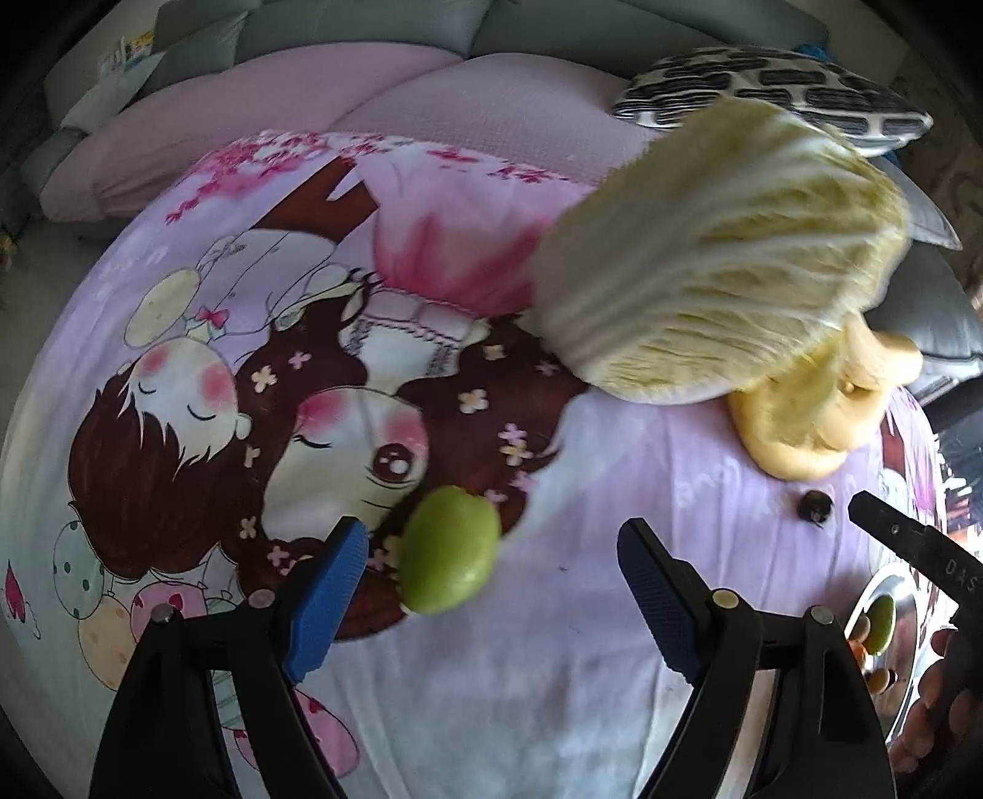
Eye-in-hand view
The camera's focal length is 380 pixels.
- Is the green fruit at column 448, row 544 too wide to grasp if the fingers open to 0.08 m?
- No
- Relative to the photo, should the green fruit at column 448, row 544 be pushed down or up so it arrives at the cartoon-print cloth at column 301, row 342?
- Up
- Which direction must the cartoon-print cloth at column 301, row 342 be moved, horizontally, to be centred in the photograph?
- Right
